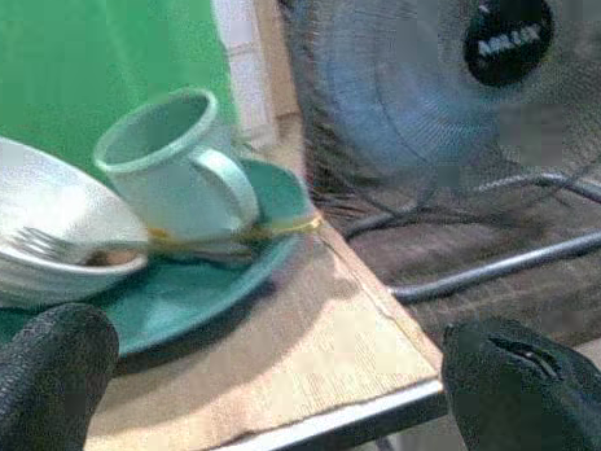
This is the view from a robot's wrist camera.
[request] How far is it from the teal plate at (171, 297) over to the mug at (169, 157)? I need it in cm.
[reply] around 8.2 cm
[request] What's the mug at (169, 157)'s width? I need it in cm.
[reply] around 7.1 cm
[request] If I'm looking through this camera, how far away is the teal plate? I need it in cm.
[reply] around 31.6 cm
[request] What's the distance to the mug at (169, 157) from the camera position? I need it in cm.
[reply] around 28.6 cm
